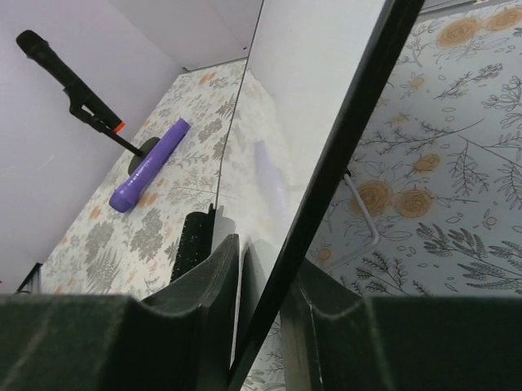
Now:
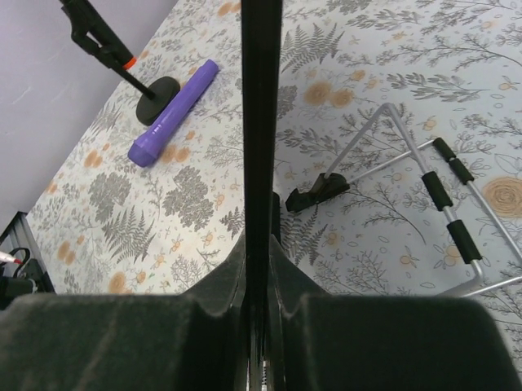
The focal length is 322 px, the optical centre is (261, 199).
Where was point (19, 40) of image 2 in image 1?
[46, 120]
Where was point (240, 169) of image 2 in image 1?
[186, 204]
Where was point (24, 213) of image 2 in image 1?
[41, 264]
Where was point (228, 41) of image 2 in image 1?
[200, 103]
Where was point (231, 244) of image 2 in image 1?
[168, 271]
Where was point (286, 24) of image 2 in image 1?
[240, 83]
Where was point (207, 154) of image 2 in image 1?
[168, 195]
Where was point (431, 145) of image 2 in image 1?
hidden
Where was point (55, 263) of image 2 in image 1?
hidden
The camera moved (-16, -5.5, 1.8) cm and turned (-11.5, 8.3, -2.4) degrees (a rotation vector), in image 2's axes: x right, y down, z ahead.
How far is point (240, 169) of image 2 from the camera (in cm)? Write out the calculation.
In image 1: (186, 204)
Lens distortion: small
With the camera's turn undone = (186, 204) rotated by (11.5, -8.3, 2.4) degrees = (134, 133)
Parallax in x = 134 - 240 = -106 px
Pixels from centre = 134 - 261 = -127 px
Depth = (focal length * move right - pixels from centre * move ahead) / parallax = (322 * (-16) - (-127) * 1.8) / (-106) = (-5152 - (-228.6)) / (-106) = -4923.4 / (-106) = 46.4 cm
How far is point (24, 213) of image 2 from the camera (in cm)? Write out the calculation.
In image 1: (41, 264)
Lens distortion: small
With the camera's turn undone = (41, 264) rotated by (11.5, -8.3, 2.4) degrees = (-32, 191)
Parallax in x = -32 - 24 = -56 px
Pixels from centre = -32 - 261 = -293 px
Depth = (focal length * move right - pixels from centre * move ahead) / parallax = (322 * (-16) - (-293) * 1.8) / (-56) = (-5152 - (-527.4)) / (-56) = -4624.6 / (-56) = 82.6 cm
